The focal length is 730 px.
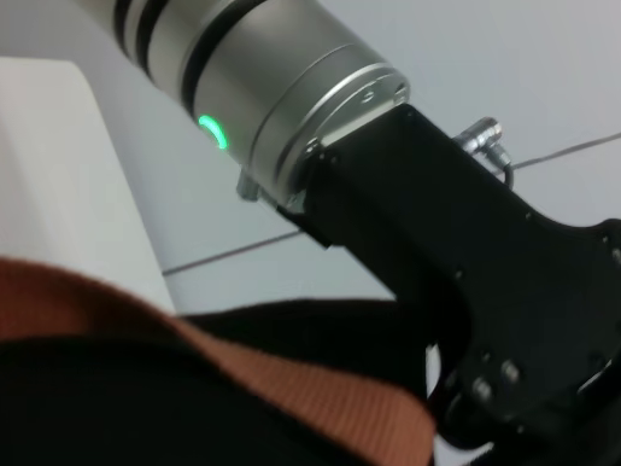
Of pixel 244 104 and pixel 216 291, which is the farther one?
pixel 216 291

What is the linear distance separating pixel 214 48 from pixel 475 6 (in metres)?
0.467

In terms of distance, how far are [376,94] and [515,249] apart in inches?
2.27

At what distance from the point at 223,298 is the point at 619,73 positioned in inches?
15.56

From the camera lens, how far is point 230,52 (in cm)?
20.0

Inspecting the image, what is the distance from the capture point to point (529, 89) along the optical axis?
0.619 meters

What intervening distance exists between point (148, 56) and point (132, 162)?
44.6 centimetres

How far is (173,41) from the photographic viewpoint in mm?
206

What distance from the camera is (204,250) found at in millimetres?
656

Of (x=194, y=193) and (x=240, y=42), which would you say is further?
(x=194, y=193)

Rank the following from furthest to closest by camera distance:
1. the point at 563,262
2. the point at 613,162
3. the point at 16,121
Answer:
the point at 613,162, the point at 16,121, the point at 563,262

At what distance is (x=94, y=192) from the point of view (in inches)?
21.04

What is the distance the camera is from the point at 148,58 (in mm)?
216

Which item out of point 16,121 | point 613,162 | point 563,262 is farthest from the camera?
point 613,162

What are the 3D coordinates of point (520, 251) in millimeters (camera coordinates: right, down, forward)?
(54, 5, 186)

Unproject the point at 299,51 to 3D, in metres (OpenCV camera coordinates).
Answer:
(-0.003, -0.049, 0.197)

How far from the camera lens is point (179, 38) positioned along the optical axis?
20.4cm

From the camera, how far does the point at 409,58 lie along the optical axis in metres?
0.623

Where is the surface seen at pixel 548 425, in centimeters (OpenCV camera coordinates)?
(5.6, 4.6, 17.3)

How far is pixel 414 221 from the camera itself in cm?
19.1

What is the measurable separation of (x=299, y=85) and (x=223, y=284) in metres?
0.479

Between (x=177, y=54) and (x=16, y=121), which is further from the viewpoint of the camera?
(x=16, y=121)

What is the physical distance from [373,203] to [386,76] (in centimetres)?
3.7
